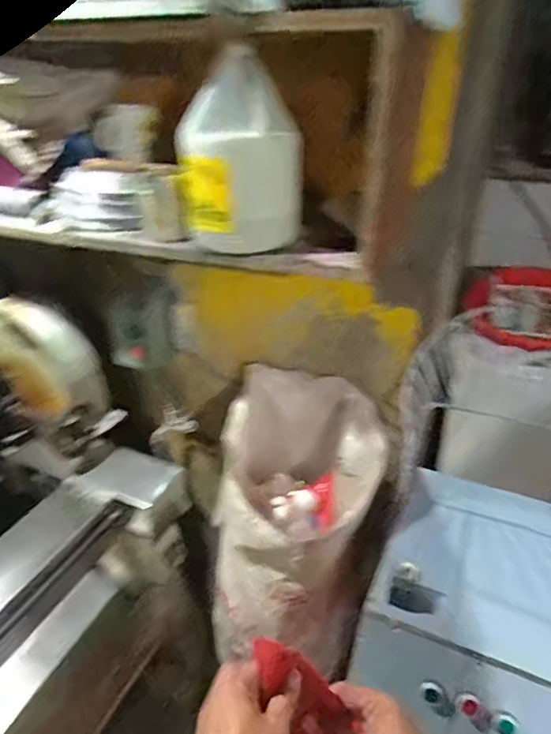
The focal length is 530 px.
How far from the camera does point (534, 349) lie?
60.18 inches

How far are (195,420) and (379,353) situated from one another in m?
0.48

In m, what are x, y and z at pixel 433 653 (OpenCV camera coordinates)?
(0.209, 0.378, 0.699)

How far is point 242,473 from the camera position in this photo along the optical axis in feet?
3.94

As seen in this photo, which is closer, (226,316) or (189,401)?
(226,316)

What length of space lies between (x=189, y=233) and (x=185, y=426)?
58.3 cm

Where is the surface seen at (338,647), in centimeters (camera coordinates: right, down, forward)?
(13.5, 60.6, 114.3)

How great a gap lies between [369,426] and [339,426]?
0.06m

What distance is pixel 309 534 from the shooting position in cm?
107.6

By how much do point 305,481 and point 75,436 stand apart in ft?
1.60

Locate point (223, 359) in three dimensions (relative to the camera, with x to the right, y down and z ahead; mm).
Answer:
(-116, -17, 1175)

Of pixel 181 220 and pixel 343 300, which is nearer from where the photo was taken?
pixel 181 220

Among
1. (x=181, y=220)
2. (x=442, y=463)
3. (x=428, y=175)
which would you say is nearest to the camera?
(x=181, y=220)

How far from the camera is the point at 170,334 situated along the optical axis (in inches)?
46.46

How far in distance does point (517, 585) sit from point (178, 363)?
2.610ft

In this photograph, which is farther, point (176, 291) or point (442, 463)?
point (442, 463)

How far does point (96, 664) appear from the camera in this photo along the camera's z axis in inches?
42.84

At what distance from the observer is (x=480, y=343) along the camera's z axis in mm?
1566

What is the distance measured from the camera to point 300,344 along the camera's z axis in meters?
1.09

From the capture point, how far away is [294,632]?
3.477 feet

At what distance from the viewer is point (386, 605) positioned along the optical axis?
749 mm

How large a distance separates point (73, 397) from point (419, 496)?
0.74 meters

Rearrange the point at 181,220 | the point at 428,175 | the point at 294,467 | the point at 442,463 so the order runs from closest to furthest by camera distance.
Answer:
the point at 181,220
the point at 428,175
the point at 294,467
the point at 442,463
